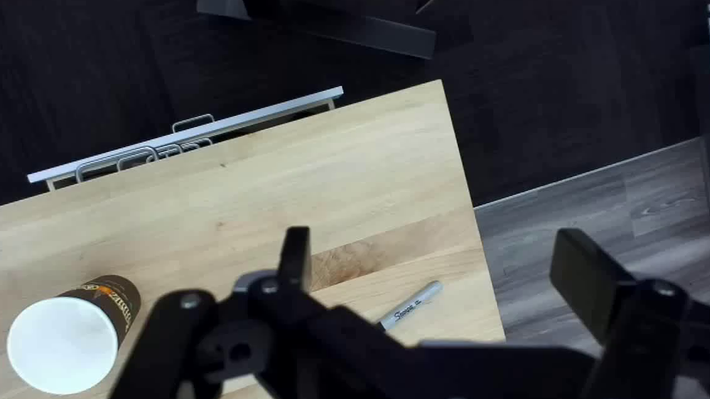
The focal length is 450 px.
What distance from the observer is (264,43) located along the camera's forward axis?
4.429ft

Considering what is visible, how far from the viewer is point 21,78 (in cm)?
126.9

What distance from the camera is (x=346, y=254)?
0.53 m

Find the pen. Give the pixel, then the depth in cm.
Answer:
(410,305), 53.6 cm

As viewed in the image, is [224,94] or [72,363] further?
[224,94]

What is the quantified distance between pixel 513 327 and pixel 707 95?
3.368ft

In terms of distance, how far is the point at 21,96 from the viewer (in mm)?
1274

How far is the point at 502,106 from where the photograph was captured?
1.48 m

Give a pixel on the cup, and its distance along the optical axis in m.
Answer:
(118, 296), 0.445 m

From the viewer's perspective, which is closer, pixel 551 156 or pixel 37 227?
pixel 37 227

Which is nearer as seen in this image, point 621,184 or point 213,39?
point 213,39

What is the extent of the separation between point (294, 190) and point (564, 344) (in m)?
1.51

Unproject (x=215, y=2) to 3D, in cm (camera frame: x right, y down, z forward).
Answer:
(-39.8, -56.3, 127.9)

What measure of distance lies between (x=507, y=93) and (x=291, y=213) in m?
1.18

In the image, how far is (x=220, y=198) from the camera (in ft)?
1.63

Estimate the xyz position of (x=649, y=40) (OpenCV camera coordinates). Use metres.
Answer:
(0.984, -0.534, 1.521)

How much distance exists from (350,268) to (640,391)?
0.46 metres

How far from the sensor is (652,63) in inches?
60.36

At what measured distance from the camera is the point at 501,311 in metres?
1.60
